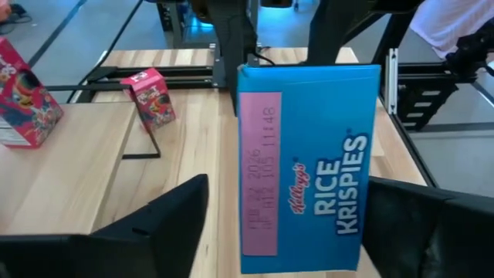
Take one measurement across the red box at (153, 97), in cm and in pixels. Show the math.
Actual span ≈ 12.6 cm
Endpoints: (138, 73), (168, 122)
Span in the image = √((168 - 138)² + (122 - 73)²) = 57 px
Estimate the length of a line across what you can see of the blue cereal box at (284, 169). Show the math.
Actual span ≈ 4.4 cm
Endpoints: (239, 170), (368, 168)
Span in the image = √((368 - 239)² + (170 - 168)²) = 129 px
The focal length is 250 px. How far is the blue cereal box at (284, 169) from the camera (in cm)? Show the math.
Depth = focal length × actual span / span in the image = 250 × 4.4 / 129 = 8.5 cm
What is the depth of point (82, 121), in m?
0.369
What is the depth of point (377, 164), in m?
0.517
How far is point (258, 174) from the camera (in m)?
0.085
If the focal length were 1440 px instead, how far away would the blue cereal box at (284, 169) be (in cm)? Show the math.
Depth = focal length × actual span / span in the image = 1440 × 4.4 / 129 = 49.1 cm
